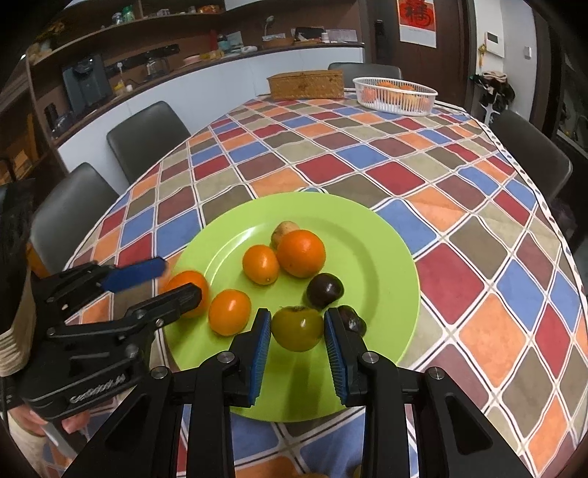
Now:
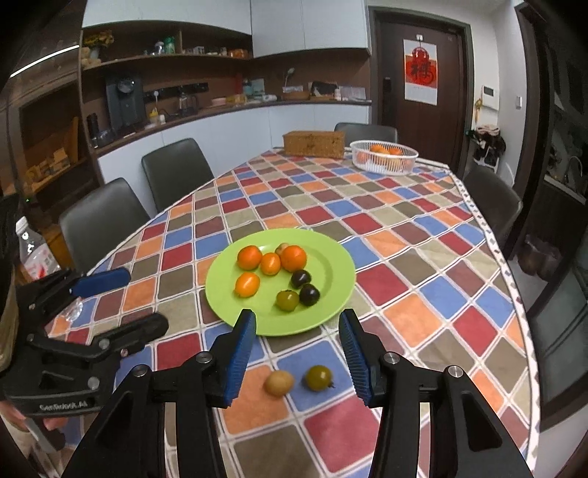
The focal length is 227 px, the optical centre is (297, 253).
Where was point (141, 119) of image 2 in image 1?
[105, 95]
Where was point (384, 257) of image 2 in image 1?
[442, 232]
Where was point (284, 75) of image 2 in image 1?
[263, 25]
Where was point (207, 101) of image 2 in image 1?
[178, 62]
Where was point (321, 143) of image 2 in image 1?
[316, 82]
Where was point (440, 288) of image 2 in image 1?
[515, 281]
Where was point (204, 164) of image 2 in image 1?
[180, 126]
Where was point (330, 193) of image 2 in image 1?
[339, 136]
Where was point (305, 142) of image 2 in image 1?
[295, 83]
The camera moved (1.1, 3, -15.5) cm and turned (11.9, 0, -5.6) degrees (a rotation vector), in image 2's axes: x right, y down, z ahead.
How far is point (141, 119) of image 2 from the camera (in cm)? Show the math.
Match in image 1: (105, 95)
Lens distortion: too large to triangulate
Depth ≈ 100.4 cm
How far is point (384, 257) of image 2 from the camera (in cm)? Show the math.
Match in image 1: (442, 232)
Lens distortion: too large to triangulate
Depth ≈ 36.8 cm
